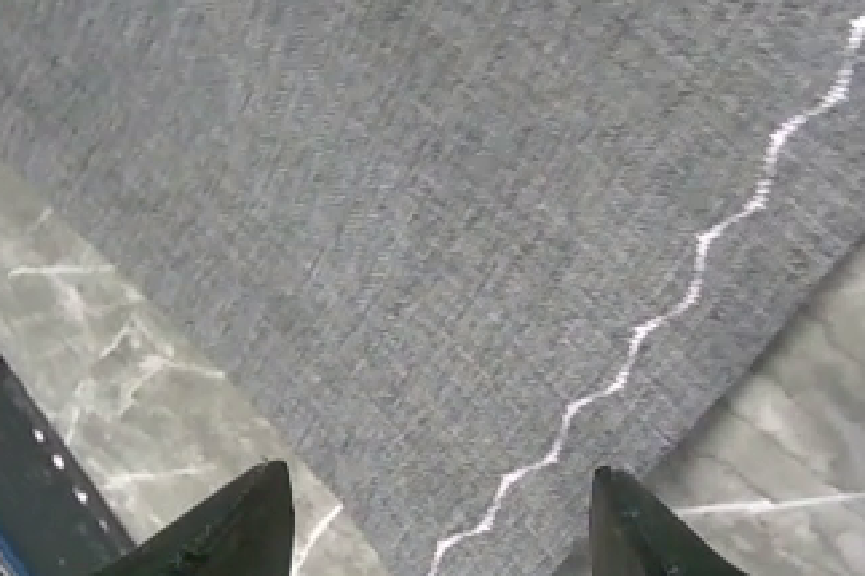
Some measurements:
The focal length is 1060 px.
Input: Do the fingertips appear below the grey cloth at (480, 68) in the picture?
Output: yes
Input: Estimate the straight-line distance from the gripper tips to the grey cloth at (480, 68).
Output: around 10.3 centimeters
